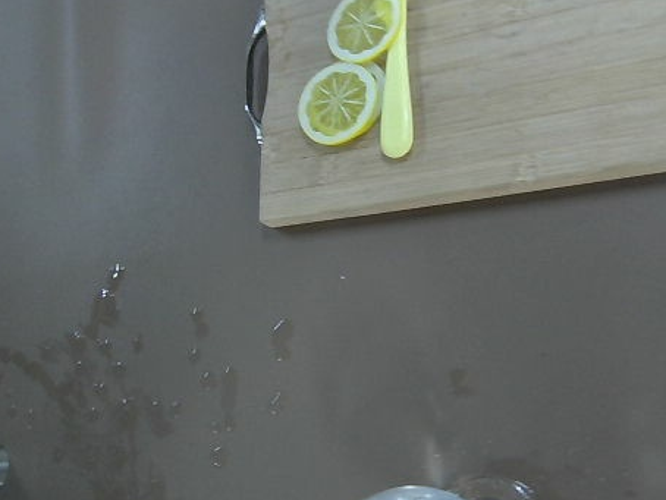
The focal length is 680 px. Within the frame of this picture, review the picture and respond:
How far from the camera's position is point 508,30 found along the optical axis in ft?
1.424

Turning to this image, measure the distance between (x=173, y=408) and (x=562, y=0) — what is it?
0.382 metres

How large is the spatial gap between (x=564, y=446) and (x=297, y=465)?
0.563ft

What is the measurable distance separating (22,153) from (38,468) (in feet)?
0.916

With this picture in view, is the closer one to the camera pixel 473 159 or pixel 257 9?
pixel 473 159

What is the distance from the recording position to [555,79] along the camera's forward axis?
16.26 inches

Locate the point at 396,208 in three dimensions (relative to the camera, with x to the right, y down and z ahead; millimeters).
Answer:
(42, -27, 448)

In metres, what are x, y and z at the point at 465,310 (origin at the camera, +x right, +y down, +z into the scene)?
(0.083, 0.038, 0.419)

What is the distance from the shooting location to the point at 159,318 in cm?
52.0

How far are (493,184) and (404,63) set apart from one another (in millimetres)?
104

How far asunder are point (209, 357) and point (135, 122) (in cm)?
21.6

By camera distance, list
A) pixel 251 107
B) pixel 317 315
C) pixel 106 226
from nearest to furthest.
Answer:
1. pixel 317 315
2. pixel 251 107
3. pixel 106 226

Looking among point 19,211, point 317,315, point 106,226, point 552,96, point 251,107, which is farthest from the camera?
point 19,211

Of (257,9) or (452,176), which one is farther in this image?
(257,9)

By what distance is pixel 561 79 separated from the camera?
1.351 feet

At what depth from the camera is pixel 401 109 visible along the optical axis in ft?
1.456

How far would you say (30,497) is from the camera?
53.3cm

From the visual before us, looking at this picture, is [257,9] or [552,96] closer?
[552,96]

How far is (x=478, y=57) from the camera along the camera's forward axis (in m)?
0.438

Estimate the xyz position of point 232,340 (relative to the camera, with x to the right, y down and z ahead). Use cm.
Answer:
(-7.2, 6.5, 48.8)

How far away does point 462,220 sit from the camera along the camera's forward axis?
0.435 m

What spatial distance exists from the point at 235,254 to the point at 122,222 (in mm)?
115

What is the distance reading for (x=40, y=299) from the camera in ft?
1.895
